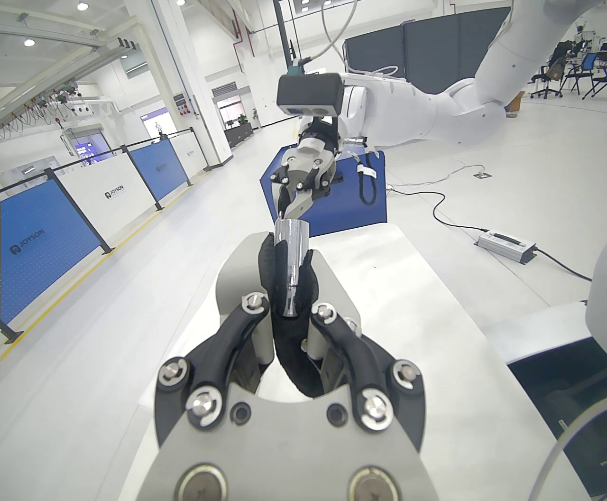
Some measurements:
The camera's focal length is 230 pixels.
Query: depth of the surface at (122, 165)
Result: 3.47 meters
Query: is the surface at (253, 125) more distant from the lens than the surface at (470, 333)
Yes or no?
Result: yes
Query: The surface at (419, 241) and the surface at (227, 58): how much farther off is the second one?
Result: 4.53 meters
